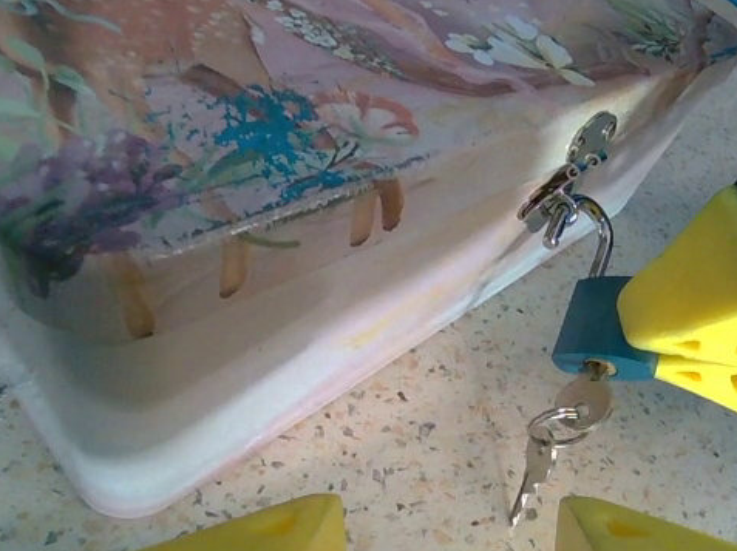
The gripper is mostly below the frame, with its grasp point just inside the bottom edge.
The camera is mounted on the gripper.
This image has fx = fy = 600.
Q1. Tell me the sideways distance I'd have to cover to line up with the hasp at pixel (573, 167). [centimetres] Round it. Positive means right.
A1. 3

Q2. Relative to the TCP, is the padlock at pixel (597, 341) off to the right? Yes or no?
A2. yes

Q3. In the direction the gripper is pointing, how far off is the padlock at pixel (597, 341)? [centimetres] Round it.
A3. 6

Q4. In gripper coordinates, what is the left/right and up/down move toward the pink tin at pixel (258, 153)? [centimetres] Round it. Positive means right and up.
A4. [-3, 5]

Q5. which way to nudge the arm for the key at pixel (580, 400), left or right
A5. right

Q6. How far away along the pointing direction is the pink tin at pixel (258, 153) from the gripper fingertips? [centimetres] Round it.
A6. 2

